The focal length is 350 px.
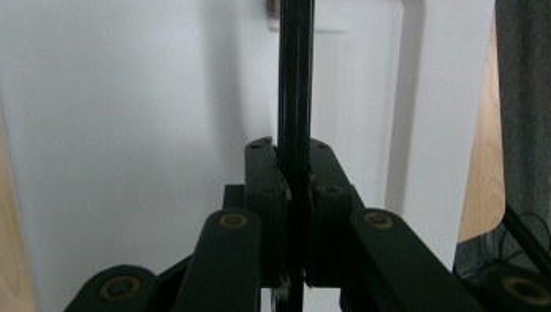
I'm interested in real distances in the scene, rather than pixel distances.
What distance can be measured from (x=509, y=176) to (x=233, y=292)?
4.641ft

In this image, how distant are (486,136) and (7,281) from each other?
456 mm

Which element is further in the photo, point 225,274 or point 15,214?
point 15,214

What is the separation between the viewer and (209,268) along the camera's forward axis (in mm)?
59

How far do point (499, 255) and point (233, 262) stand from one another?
1496mm

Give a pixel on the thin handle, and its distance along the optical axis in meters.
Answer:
[295, 54], 0.081 meters

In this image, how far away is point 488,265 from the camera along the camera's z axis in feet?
4.161

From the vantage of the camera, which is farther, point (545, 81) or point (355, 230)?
point (545, 81)

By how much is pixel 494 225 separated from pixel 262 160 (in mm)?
395

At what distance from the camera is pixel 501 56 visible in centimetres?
111.5

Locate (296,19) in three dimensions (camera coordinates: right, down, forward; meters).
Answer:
(0.005, -0.032, 0.079)

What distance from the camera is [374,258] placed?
0.063 meters

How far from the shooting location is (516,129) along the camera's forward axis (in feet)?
3.899

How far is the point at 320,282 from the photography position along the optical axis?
83mm

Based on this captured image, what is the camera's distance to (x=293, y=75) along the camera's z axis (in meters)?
0.082

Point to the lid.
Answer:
(136, 78)

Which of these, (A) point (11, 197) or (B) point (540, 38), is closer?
(A) point (11, 197)

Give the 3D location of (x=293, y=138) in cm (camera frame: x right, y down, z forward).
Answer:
(0.4, -0.4, 8.6)

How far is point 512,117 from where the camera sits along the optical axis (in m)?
1.173
